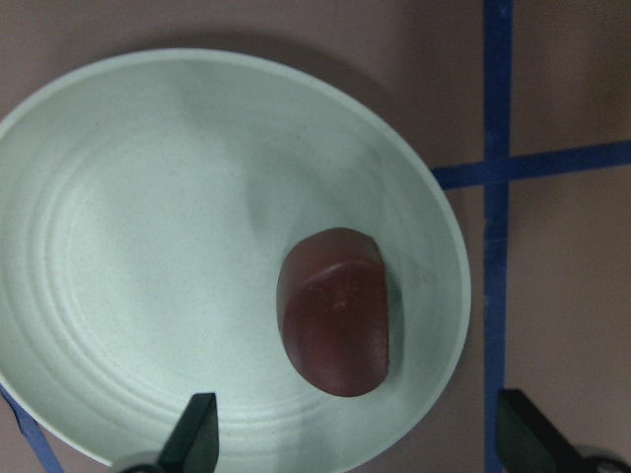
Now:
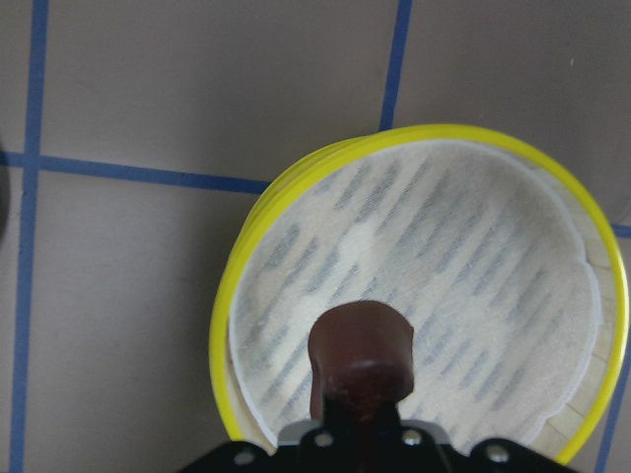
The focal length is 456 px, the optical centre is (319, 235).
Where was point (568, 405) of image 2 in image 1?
out of view
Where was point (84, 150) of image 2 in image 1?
[584, 129]
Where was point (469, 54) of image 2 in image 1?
out of view
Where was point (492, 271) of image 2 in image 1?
out of view
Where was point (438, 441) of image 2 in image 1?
on the gripper
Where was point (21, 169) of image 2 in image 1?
[480, 189]
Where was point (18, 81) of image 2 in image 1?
[467, 37]
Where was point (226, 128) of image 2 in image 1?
out of view
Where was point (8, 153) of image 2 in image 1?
[461, 167]
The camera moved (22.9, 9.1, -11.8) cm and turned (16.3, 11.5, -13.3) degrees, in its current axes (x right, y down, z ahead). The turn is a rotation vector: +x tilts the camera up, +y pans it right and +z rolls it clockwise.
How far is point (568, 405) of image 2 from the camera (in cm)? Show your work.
In image 1: out of view, so can't triangulate
Estimated depth ≈ 26.6 cm
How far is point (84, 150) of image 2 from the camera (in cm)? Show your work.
In image 1: (584, 129)
Lens distortion: small
Without the rotation = (584, 129) rotated by (-16.3, -11.5, 13.3) degrees = (473, 311)
Shift in x = 473 − 84 = 389 px
Pixels from centre = 473 − 319 = 154 px
Depth = (focal length × move right − pixels from centre × move ahead) ÷ shift = (456 × 22.9 − 154 × (-11.8)) ÷ 389 = (10442.4 − (-1817.2)) ÷ 389 = 12259.6 ÷ 389 = 31.5 cm
